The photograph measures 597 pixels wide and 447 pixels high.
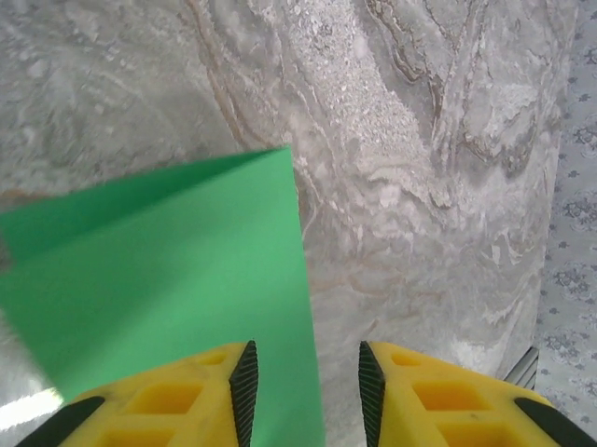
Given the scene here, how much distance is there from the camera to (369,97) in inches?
8.37

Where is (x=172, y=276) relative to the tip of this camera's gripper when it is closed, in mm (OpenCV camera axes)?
(-50, -15, 44)

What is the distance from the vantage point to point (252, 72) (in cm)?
15.5

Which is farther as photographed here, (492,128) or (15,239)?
(492,128)

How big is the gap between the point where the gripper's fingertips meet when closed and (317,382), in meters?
0.136

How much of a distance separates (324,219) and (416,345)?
0.167 m

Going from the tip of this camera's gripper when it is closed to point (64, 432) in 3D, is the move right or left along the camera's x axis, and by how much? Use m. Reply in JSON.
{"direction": "left", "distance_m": 0.036}

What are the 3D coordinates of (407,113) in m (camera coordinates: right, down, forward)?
(0.069, -0.074, 0.242)

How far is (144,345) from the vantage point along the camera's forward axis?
133mm

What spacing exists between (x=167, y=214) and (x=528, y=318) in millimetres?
598

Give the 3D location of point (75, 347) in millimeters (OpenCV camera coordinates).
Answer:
(-74, 40, 117)

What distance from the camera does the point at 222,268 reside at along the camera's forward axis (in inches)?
6.04

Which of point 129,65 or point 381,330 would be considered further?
point 381,330

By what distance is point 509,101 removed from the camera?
36.9 cm

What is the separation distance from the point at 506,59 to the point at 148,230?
36.9cm

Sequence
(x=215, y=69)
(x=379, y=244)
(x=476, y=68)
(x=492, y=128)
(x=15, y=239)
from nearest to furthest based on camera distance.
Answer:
1. (x=15, y=239)
2. (x=215, y=69)
3. (x=379, y=244)
4. (x=476, y=68)
5. (x=492, y=128)

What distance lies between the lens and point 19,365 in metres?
0.112

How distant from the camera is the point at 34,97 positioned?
4.15 inches

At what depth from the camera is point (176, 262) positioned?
137 mm

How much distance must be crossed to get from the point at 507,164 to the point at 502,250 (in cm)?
9.9

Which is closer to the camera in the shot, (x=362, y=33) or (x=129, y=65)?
(x=129, y=65)

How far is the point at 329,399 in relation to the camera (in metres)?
0.228

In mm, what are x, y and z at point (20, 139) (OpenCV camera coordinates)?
(-82, -25, 104)

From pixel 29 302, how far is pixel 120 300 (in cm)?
2.6

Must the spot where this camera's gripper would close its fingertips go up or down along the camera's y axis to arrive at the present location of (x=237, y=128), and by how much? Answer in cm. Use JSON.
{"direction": "up", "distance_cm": 7.5}

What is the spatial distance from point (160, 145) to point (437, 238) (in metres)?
0.235

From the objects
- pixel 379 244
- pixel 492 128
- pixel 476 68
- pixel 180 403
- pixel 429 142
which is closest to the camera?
pixel 180 403
